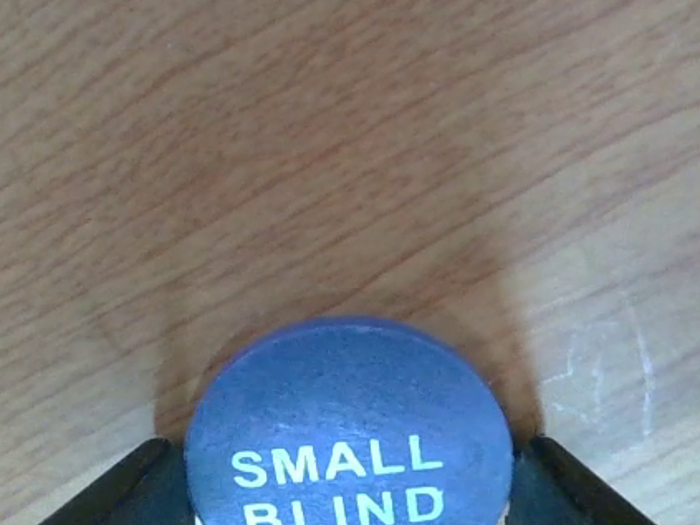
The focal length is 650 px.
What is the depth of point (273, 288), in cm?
8.6
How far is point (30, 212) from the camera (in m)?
0.083
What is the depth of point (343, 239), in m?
0.084
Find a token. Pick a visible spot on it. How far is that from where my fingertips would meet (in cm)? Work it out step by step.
Where the fingertips would meet: at (347, 472), depth ~ 9.5 cm
Token: at (348, 446), depth ~ 8.7 cm
Ahead = object depth - fingertip depth = 8.7 - 9.5 = -0.8 cm
Right of the fingertips ~ 0.0 cm
Down from the fingertips ~ -0.7 cm
Total distance = sqrt(ahead**2 + right**2 + down**2) = sqrt((-0.8)**2 + 0.0**2 + (-0.7)**2) = 1.1 cm
